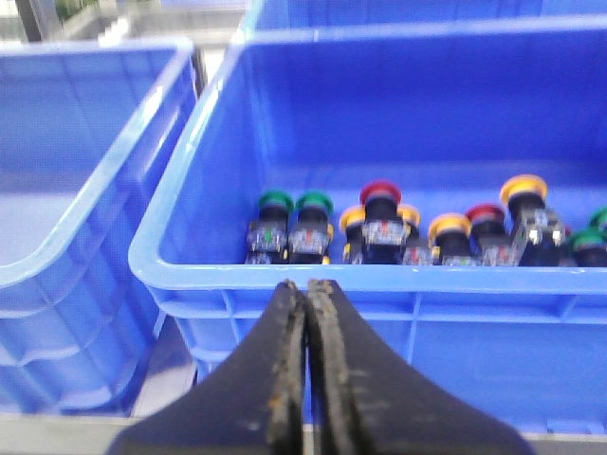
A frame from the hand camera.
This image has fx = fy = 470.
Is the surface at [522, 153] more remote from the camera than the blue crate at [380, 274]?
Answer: yes
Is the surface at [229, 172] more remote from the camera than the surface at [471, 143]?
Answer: no
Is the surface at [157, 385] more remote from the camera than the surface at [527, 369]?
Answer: yes
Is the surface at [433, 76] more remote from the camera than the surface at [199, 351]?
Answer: yes
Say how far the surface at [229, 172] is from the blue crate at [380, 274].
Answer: approx 20.5 centimetres
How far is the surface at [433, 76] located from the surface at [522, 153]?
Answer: It comes to 13.2 centimetres.
